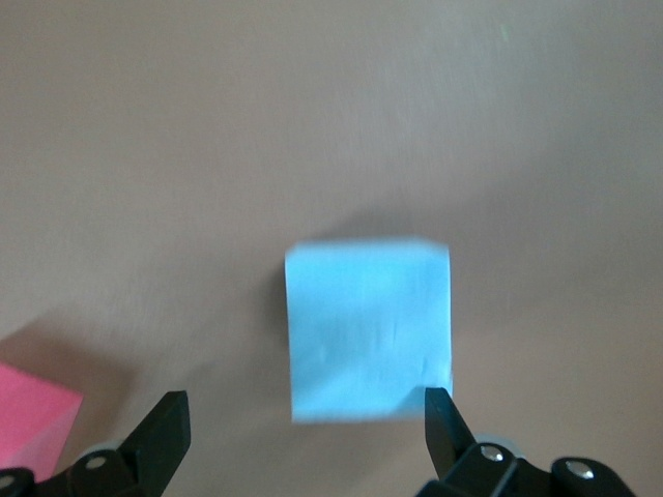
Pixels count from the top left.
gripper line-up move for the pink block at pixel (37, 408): left: 0.136 m; down: 0.023 m
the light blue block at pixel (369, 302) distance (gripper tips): 0.051 m
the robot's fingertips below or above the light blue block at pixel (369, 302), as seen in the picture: below
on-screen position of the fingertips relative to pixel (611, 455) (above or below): above
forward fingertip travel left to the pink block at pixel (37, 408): 0.033 m
